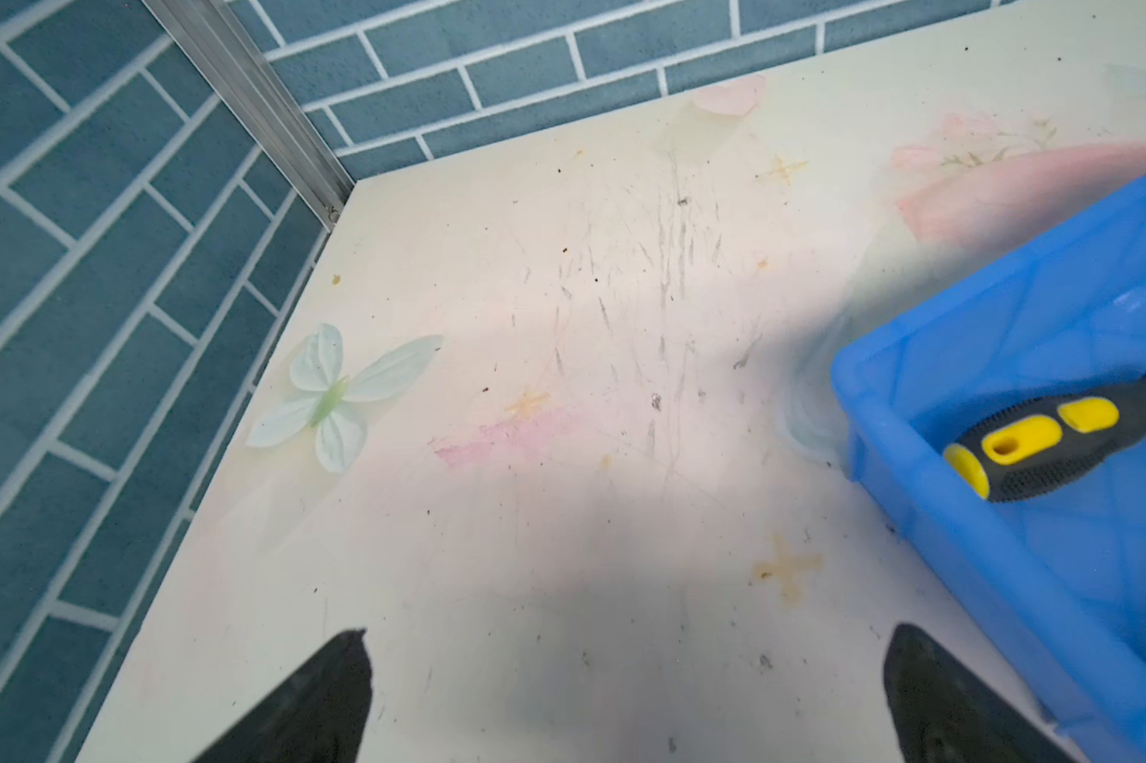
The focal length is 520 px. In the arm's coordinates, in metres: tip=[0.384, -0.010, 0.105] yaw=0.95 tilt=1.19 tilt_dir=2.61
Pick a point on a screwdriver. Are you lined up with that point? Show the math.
Screwdriver: pixel (1084, 433)
Where the gripper would land, going straight down: (689, 717)
Error right in the image: about 0.131 m
Error up in the image: about 0.059 m
Image right, in the arm's axes = (cos(yaw), sin(yaw)) = (cos(0.95), sin(0.95)) = (0.582, 0.813)
Image up, in the arm's axes = (-sin(yaw), cos(yaw)) = (-0.813, 0.582)
Move = error right * image right + error up * image up = 0.131 * (0.582, 0.813) + 0.059 * (-0.813, 0.582) = (0.028, 0.141) m
New position = tip + move = (0.384, -0.010) + (0.028, 0.141) = (0.412, 0.131) m
Length of the move = sqrt(0.028^2 + 0.141^2) = 0.144 m
Lined up (within 0.02 m)? 0.144 >= 0.02, so no
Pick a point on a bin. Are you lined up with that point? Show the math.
Bin: pixel (985, 566)
Where the gripper would land, going straight down: (689, 717)
Error right in the image: about 0.077 m
Error up in the image: about 0.017 m
Image right, in the arm's axes = (cos(yaw), sin(yaw)) = (cos(0.95), sin(0.95)) = (0.582, 0.813)
Image up, in the arm's axes = (-sin(yaw), cos(yaw)) = (-0.813, 0.582)
Move = error right * image right + error up * image up = 0.077 * (0.582, 0.813) + 0.017 * (-0.813, 0.582) = (0.031, 0.072) m
New position = tip + move = (0.384, -0.010) + (0.031, 0.072) = (0.415, 0.062) m
Length of the move = sqrt(0.031^2 + 0.072^2) = 0.078 m
Lined up (within 0.02 m)? 0.078 >= 0.02, so no
